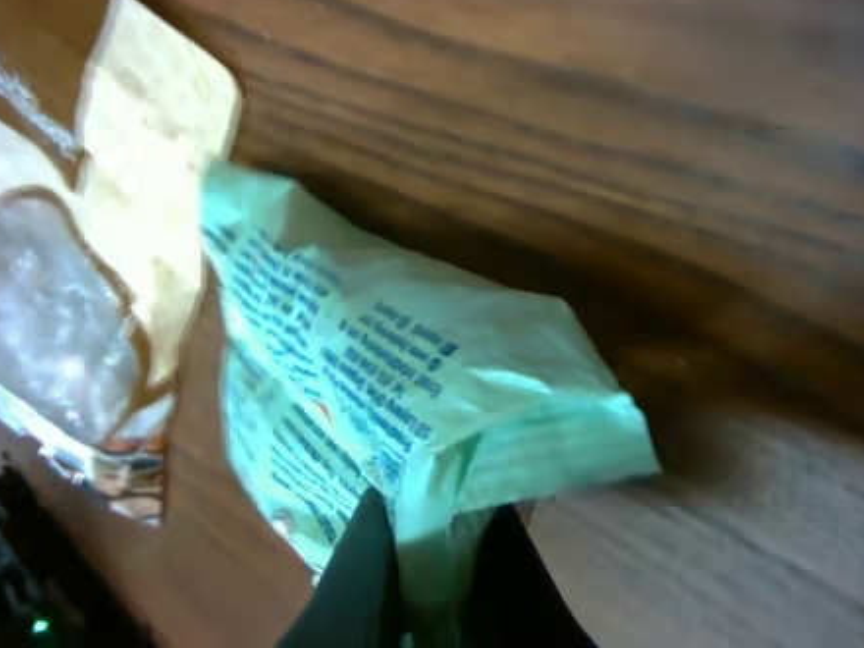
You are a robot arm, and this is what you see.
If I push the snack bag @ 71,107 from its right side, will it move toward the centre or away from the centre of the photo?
away from the centre
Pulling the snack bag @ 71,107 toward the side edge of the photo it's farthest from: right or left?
right
